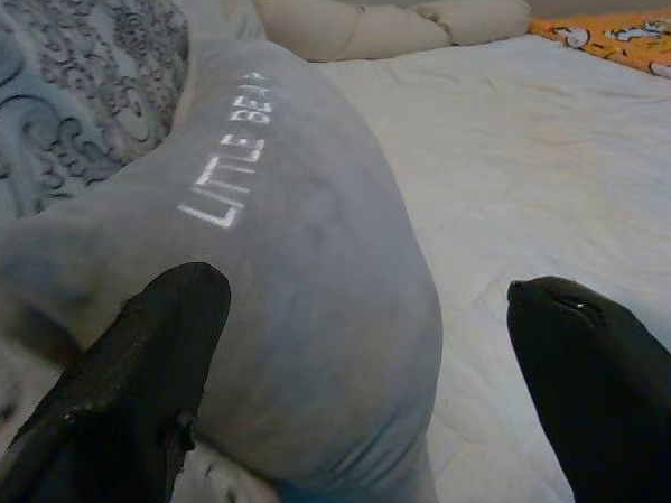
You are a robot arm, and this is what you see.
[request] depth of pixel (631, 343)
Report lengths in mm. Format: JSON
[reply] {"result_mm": 69}
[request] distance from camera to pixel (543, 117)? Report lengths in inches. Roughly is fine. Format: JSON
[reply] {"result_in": 30}
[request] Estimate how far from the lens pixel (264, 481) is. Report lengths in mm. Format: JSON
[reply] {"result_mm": 211}
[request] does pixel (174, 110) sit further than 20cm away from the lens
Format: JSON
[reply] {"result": true}
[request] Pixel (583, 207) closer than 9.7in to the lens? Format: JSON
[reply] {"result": false}
